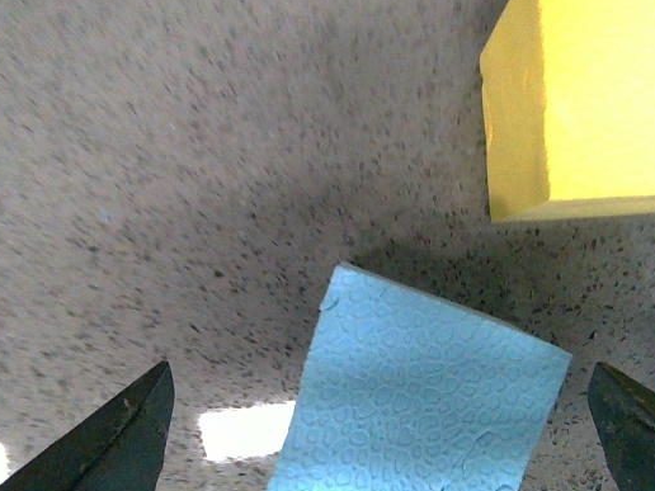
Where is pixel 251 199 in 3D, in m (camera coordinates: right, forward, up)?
(-0.026, 0.177, 0.016)

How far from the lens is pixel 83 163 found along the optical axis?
0.600 ft

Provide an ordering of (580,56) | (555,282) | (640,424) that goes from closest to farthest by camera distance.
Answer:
(640,424) → (580,56) → (555,282)

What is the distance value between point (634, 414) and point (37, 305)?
0.612ft

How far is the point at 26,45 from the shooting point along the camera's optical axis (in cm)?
18.6

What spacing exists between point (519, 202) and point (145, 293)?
128mm

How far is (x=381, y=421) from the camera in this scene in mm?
114

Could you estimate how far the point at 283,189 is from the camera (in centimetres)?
17.7

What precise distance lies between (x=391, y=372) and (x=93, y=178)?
131 millimetres

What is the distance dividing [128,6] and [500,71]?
13.1cm

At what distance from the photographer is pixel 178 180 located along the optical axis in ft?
0.590

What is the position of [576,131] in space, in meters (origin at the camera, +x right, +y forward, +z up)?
(0.054, 0.109, 0.025)

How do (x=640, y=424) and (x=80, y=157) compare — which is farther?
(x=80, y=157)

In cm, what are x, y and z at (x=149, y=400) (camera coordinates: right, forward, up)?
(-3.1, 8.8, -2.7)

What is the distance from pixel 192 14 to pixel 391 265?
0.371 ft

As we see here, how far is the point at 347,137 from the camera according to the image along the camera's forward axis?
0.175m

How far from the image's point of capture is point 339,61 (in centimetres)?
17.6

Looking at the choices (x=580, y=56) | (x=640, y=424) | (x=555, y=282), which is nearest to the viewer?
(x=640, y=424)

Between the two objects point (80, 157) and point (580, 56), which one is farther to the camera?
point (80, 157)

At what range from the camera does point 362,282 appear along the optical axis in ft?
0.378

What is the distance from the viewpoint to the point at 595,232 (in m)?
0.167

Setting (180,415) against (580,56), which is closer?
(580,56)

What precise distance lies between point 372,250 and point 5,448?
0.502 ft
